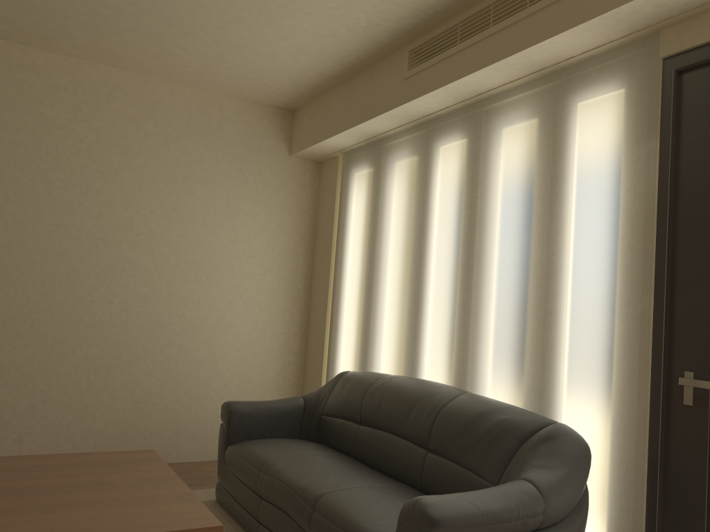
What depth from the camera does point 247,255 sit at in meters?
5.17

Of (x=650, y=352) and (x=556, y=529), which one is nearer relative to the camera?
(x=556, y=529)

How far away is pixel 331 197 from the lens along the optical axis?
5.27m

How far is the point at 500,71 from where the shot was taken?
323 centimetres

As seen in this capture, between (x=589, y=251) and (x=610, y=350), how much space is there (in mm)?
467

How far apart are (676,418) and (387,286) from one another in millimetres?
2201

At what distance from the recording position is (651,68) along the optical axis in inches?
105

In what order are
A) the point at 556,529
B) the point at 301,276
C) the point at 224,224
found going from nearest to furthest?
the point at 556,529 < the point at 224,224 < the point at 301,276

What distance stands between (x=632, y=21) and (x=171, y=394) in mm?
3996

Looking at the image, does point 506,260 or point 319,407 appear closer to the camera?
point 506,260

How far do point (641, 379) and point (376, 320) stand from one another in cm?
212

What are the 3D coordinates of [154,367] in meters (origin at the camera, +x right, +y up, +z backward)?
(-1.55, -0.79, -4.77)

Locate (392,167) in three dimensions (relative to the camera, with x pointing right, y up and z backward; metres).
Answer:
(0.27, 0.71, -4.44)

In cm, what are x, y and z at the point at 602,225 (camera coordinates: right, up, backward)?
(113, 19, -281)

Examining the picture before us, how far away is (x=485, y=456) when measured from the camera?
2730 millimetres

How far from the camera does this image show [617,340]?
2682 mm

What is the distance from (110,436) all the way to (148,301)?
1035mm

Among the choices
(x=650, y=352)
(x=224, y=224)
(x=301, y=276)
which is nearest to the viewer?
(x=650, y=352)

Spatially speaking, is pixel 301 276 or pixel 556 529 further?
pixel 301 276

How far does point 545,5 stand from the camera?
286 cm

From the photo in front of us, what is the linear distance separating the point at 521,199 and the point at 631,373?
3.57 ft

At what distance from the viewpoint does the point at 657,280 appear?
2565 millimetres

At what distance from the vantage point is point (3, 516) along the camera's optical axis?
2150 millimetres
